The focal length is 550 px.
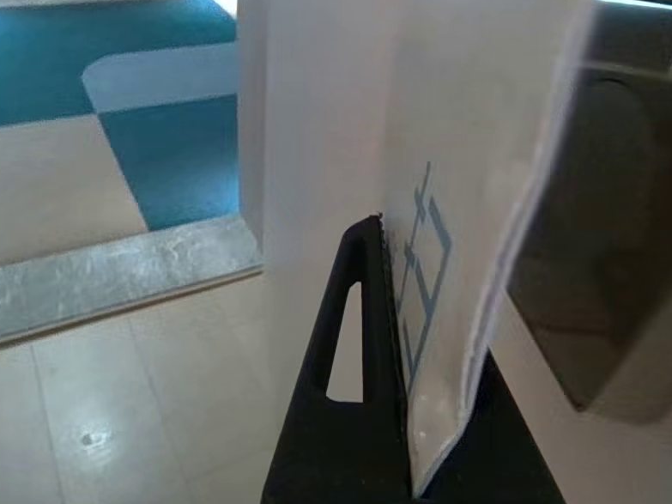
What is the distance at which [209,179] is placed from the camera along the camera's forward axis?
1.652 metres

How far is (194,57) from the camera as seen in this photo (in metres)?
2.302

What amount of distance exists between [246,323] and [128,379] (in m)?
0.277

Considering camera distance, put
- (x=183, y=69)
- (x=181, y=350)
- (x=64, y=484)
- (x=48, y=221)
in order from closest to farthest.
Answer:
(x=64, y=484) < (x=181, y=350) < (x=48, y=221) < (x=183, y=69)

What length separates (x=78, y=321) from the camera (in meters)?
1.210

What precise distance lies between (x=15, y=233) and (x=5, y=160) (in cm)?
36.5

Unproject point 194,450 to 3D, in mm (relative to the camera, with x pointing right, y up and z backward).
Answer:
(-265, -369, -1018)

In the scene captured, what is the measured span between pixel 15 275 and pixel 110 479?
0.587 m

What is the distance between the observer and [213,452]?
1.016m

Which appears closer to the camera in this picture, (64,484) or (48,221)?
(64,484)

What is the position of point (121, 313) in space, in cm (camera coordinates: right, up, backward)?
(-48.5, -14.0, -124.1)

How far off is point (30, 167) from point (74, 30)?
106.8 centimetres

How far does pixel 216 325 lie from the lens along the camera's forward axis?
124.1 cm

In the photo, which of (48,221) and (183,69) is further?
(183,69)

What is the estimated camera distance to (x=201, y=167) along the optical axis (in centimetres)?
169.6

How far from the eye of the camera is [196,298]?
1297mm

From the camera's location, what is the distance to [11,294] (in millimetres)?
1240

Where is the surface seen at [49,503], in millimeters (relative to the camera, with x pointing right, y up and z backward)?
(-488, -427, -921)

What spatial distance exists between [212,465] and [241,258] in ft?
1.782

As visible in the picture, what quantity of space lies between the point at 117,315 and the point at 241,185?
455 mm

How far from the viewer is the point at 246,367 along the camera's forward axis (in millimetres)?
1168

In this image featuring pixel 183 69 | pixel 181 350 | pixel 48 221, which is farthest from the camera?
pixel 183 69

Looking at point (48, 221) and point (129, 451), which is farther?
point (48, 221)
